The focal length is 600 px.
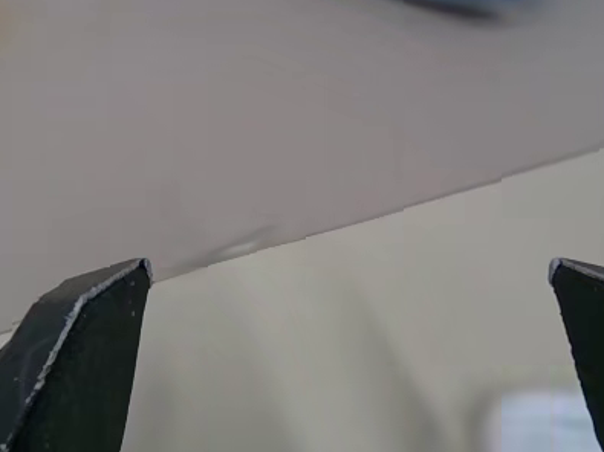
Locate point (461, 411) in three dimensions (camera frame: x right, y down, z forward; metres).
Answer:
(0.044, 0.052, 0.164)

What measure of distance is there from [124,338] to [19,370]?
0.069ft

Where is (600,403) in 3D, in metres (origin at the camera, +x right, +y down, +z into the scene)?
(0.044, 0.026, 0.086)

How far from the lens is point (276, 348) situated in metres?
0.176

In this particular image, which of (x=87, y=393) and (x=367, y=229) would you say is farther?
(x=367, y=229)

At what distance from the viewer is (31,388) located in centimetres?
6.3

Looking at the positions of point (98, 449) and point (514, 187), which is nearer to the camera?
point (98, 449)

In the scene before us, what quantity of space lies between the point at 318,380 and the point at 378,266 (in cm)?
5.1

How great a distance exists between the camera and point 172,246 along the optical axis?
0.211 metres

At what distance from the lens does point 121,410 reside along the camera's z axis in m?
0.082

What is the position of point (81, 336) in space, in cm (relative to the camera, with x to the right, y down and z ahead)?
(-2.7, 1.4, 7.3)

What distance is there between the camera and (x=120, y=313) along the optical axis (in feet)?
0.281

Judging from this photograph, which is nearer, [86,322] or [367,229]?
[86,322]

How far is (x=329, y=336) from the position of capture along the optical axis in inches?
7.13

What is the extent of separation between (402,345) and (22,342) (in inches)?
5.10

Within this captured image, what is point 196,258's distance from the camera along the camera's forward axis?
20.7 cm

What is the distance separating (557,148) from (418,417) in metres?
0.150

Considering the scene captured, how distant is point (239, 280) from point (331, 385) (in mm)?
49

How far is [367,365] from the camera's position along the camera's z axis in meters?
0.174

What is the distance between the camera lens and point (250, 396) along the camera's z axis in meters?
0.163
